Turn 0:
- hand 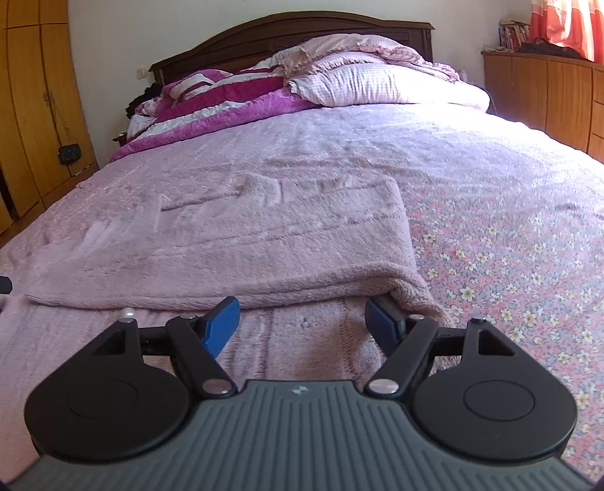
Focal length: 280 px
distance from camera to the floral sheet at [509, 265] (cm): 18
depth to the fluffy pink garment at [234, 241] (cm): 24
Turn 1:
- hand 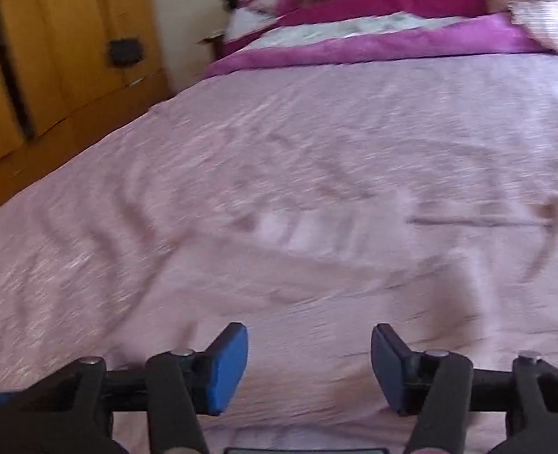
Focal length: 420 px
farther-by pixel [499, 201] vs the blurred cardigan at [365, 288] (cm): 6
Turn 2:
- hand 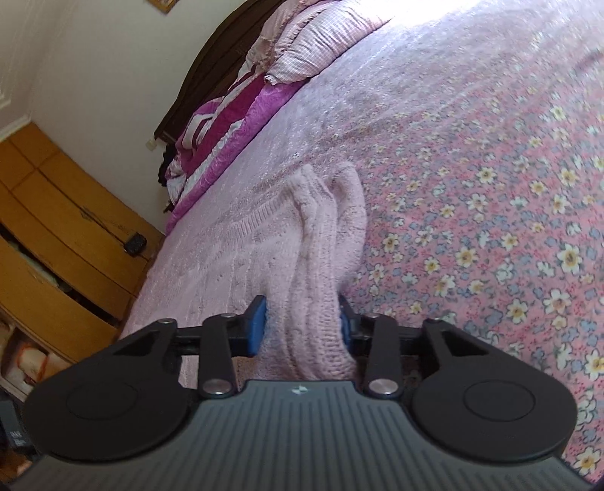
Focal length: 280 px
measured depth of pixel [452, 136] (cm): 16
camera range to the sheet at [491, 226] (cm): 11
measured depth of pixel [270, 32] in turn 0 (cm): 158
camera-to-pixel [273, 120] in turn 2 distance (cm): 93
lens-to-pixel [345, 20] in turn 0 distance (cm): 152
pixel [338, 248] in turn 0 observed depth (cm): 20
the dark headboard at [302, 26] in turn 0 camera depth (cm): 156
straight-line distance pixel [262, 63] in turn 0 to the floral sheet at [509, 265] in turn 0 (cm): 183
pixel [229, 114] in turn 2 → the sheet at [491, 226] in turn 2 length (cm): 154
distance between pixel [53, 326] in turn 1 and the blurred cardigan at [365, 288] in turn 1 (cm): 26
